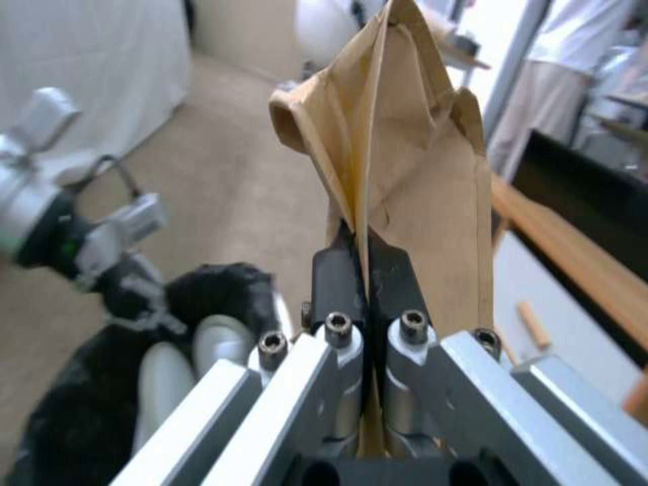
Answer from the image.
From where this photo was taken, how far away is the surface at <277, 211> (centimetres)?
The surface at <277, 211> is at a depth of 132.5 centimetres.

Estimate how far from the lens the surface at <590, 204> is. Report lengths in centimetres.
In camera coordinates, the surface at <590, 204> has a depth of 113.3 centimetres.

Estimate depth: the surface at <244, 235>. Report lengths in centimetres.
The depth of the surface at <244, 235> is 113.0 centimetres.

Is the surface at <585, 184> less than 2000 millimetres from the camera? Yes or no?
yes

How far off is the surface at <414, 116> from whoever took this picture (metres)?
Looking through the camera, the surface at <414, 116> is about 0.172 metres away.

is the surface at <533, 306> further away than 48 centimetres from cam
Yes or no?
yes

